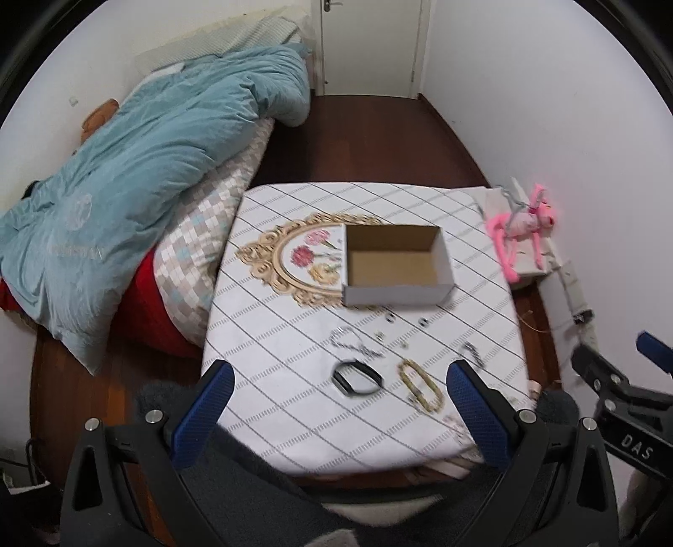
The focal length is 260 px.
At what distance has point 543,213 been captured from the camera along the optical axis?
27.59 inches

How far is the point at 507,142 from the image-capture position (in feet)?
2.981

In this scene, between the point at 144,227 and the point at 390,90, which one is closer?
the point at 144,227

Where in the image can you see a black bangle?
(356,377)

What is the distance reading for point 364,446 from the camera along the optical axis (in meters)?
0.325

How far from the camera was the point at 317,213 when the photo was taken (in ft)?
1.755

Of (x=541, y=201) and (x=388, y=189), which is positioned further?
(x=541, y=201)

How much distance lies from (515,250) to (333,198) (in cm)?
72.2

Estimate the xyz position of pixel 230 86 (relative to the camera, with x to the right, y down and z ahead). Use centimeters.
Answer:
(-31.8, -58.1, 53.6)

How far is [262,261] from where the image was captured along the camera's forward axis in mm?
477

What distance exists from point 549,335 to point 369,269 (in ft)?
2.877

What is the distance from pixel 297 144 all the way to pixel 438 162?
891mm

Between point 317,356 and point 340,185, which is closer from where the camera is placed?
point 317,356

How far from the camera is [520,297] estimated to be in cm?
91.8

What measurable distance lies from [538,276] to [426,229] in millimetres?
799

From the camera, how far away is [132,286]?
402 millimetres

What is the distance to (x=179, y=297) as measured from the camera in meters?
0.436

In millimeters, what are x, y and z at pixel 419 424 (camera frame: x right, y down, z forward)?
(123, 211, 338)
